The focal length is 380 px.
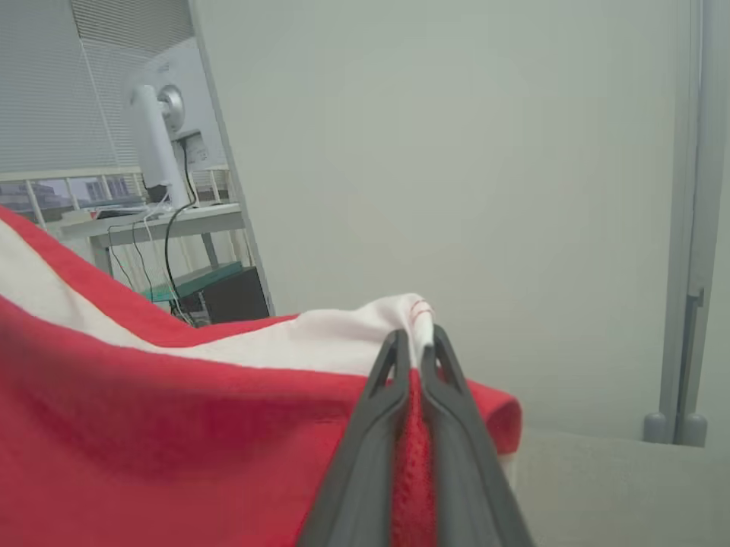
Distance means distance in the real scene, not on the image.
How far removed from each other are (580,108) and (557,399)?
569 millimetres

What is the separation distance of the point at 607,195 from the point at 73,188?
9.446 feet

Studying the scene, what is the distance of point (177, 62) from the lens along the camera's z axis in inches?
48.40

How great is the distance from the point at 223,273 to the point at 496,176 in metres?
1.467

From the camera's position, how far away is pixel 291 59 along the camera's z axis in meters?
0.868

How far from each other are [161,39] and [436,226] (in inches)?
121.26

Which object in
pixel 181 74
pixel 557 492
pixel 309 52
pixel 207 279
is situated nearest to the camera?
pixel 557 492

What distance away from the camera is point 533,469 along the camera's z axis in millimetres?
435

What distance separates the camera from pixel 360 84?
2.636ft

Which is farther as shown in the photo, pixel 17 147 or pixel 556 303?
pixel 17 147

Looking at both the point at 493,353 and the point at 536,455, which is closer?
the point at 536,455

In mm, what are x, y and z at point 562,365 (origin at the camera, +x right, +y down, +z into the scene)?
(408, 192, 724)

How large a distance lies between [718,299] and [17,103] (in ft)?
10.610

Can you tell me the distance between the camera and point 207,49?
97.6 cm

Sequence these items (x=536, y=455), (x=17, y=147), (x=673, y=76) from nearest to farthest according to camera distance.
(x=536, y=455) → (x=673, y=76) → (x=17, y=147)

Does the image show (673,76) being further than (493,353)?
No

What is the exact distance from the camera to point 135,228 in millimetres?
1358

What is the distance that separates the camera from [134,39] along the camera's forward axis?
2.857 m

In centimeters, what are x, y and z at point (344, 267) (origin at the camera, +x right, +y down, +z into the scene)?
(-4.9, -1.3, 93.9)

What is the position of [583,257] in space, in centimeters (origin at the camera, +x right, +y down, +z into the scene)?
(40.5, -3.0, 66.0)

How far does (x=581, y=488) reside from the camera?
0.392 m

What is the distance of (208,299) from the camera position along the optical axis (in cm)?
172.6

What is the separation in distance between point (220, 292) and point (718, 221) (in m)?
1.764
